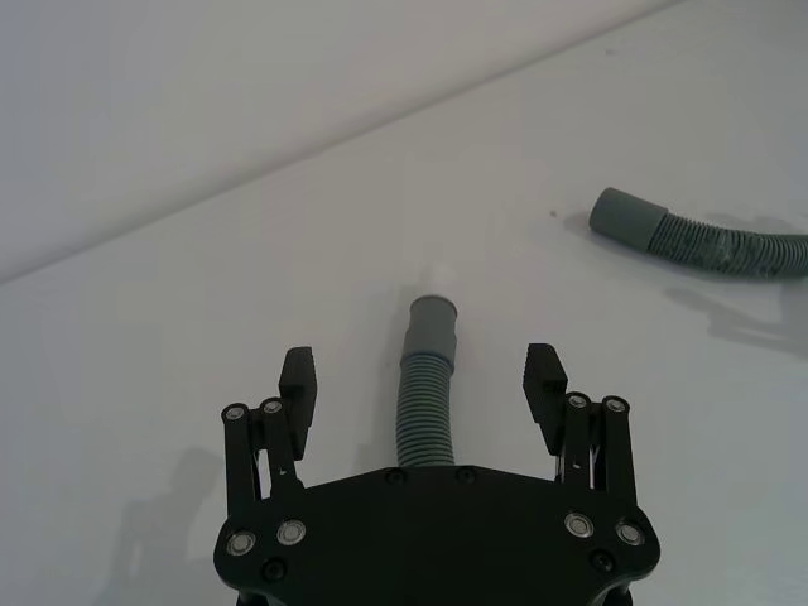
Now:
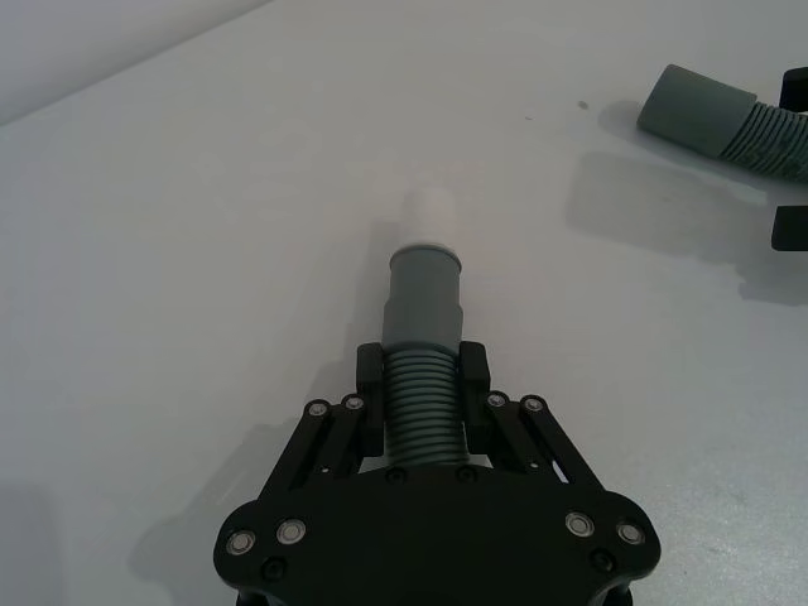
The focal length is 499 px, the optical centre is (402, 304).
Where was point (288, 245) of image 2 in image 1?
[334, 294]
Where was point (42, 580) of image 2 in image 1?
[177, 457]
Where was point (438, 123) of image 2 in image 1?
[440, 225]
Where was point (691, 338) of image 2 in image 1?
[597, 366]
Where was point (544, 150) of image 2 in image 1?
[512, 244]
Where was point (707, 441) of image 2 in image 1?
hidden
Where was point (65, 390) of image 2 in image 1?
[196, 364]
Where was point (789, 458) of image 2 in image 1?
[656, 445]
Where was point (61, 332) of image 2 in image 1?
[197, 333]
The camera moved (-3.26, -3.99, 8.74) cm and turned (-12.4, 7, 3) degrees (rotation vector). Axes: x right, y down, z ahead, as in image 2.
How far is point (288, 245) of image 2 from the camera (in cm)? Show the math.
Match in image 1: (334, 294)
Lens distortion: small
With the camera's turn undone = (334, 294) rotated by (12.4, -7, -3) degrees = (264, 187)
Parallax in y = 187 - 245 = -58 px
Pixels from centre = 187 - 304 = -117 px
Depth = (focal length * move down - pixels from centre * move ahead) / parallax = (499 * (-3.99) - (-117) * 8.74) / (-58) = (-1991.01 - (-1022.58)) / (-58) = -968.43 / (-58) = 16.7 cm
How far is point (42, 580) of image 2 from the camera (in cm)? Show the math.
Match in image 1: (177, 457)
Lens distortion: small
With the camera's turn undone = (177, 457) rotated by (12.4, -7, -3) degrees = (117, 364)
Parallax in y = 364 - 580 = -216 px
Pixels from centre = 364 - 304 = 60 px
Depth = (focal length * move down - pixels from centre * move ahead) / parallax = (499 * (-3.99) - 60 * 8.74) / (-216) = (-1991.01 - 524.4) / (-216) = -2515.41 / (-216) = 11.6 cm
